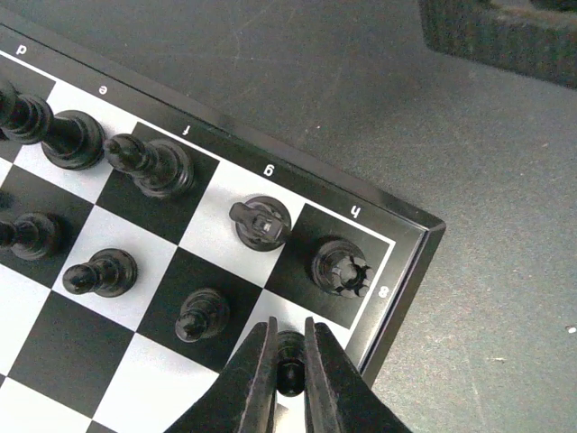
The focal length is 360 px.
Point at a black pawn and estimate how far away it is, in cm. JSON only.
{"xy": [111, 271], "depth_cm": 10.5}
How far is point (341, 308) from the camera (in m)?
0.116
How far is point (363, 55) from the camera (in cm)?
13.7
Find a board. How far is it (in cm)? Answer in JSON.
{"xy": [93, 364], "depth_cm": 11.5}
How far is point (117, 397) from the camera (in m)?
0.114
